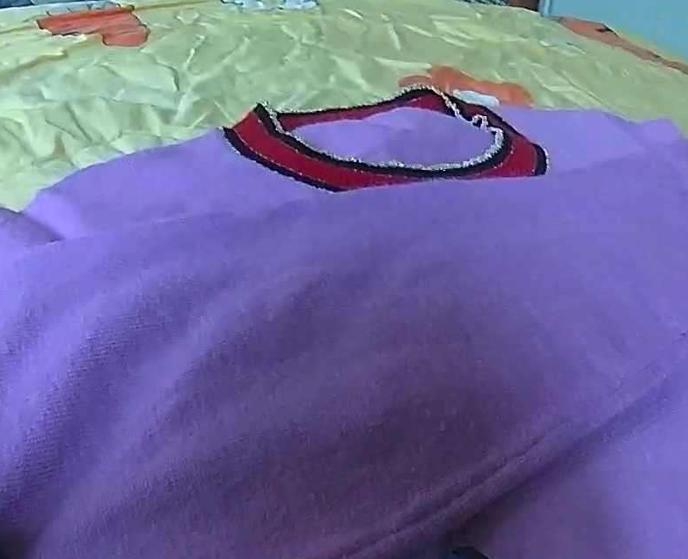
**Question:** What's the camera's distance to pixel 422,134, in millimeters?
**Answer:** Around 328 millimeters

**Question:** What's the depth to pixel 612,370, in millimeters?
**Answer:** Around 208 millimeters

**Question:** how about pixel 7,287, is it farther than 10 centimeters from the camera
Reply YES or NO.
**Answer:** YES

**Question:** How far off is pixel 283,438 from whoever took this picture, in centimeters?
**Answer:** Around 15.8 centimeters

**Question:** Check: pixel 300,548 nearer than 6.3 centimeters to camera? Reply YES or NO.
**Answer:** NO

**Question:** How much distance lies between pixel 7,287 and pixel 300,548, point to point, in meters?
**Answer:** Around 0.124 meters

